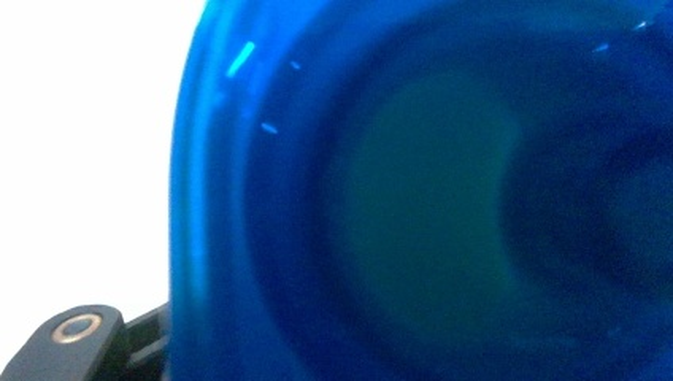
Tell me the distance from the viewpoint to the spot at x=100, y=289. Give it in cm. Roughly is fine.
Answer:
22 centimeters.
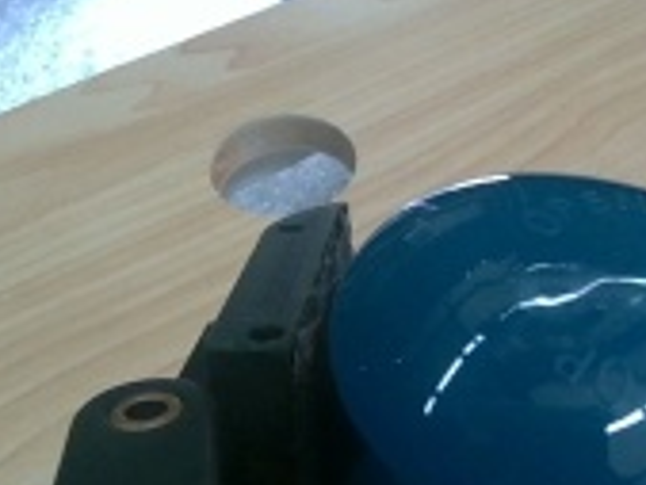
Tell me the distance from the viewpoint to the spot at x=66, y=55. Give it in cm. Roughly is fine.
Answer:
134 centimeters.
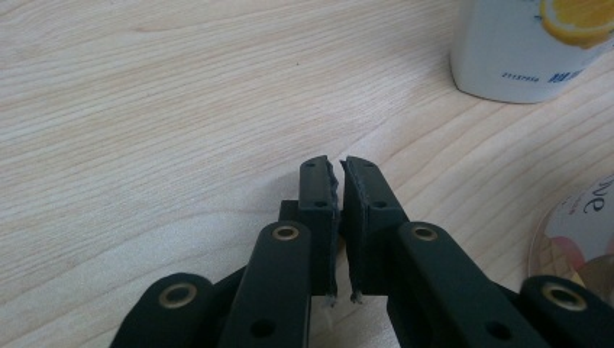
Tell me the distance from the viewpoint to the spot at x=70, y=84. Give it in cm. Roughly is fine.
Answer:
13 centimeters.
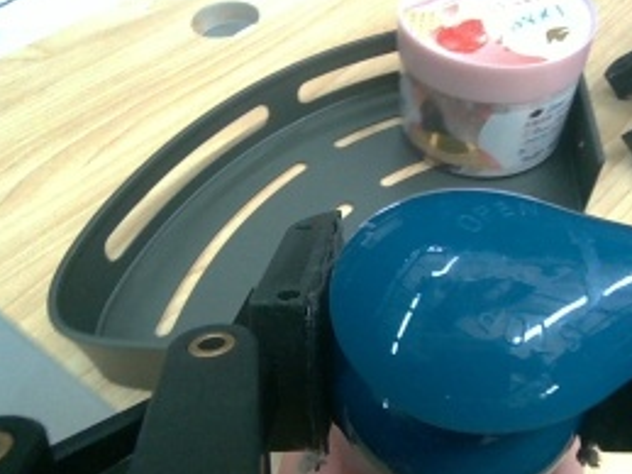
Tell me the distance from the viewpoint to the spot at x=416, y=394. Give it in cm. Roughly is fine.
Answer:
6 centimeters.
